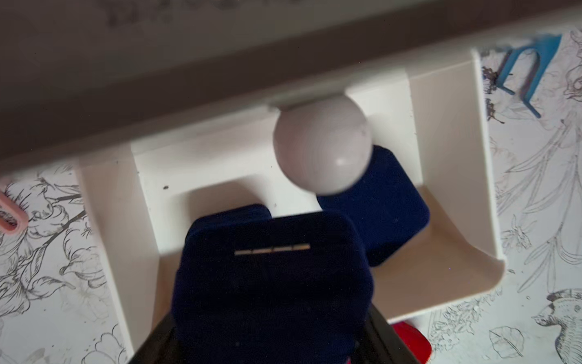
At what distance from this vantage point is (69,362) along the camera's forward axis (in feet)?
0.87

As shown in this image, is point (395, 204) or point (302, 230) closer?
point (302, 230)

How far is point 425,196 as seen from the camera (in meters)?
0.19

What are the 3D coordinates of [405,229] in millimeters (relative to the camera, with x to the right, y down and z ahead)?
(68, 26, 172)

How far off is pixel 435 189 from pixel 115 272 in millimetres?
190

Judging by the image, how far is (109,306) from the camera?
261 millimetres

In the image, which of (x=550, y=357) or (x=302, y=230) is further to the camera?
(x=550, y=357)

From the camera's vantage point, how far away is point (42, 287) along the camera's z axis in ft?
0.82

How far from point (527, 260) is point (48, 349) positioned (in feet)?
1.59

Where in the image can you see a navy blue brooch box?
(270, 305)

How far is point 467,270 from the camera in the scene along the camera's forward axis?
6.46 inches

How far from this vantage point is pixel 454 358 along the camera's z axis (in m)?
0.32

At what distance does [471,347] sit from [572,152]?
21.7cm

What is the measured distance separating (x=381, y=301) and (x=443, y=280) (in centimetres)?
3.6

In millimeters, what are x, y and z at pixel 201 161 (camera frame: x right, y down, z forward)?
(-57, -13, 169)

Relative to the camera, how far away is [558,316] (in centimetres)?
33.1

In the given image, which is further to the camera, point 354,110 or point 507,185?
point 507,185

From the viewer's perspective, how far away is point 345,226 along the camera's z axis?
83mm
